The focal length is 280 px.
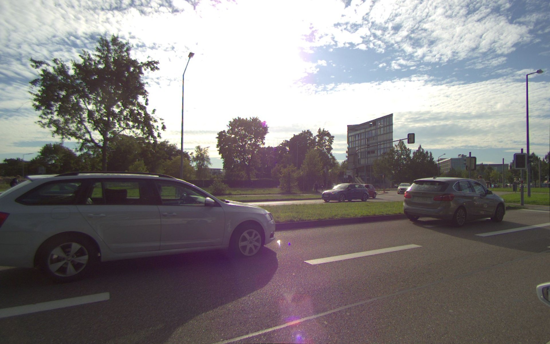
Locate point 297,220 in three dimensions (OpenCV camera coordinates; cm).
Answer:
(61, 134, 842)

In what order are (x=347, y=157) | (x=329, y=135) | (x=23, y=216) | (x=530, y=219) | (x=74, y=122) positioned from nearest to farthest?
(x=23, y=216) → (x=530, y=219) → (x=74, y=122) → (x=347, y=157) → (x=329, y=135)

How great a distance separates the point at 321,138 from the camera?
74.5 metres

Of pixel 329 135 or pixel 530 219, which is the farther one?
pixel 329 135

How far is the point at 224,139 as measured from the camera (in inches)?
3144

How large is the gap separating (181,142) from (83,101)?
6630 mm

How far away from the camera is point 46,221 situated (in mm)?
3697

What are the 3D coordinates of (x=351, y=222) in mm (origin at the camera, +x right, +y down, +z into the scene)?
(2385, 1503, 9037)

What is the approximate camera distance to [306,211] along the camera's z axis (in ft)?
32.1

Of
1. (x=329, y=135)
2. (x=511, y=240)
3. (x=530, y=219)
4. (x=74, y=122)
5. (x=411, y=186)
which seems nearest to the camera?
(x=511, y=240)

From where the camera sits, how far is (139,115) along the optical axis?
20.5m

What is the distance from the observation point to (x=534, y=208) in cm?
1424

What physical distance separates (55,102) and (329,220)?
20035 millimetres

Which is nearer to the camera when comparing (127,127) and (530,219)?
(530,219)

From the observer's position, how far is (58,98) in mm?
17356

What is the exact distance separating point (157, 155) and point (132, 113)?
6337 centimetres

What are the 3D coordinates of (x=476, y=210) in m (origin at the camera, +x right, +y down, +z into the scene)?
(6.79, 1.19, 9.58)

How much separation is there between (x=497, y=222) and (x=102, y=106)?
2352 cm

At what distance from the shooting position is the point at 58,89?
18.8 meters

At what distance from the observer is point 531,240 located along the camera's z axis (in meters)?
6.96

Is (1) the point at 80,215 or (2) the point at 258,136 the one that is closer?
(1) the point at 80,215

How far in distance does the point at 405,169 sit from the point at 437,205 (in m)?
73.7

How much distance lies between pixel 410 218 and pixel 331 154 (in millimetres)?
64207
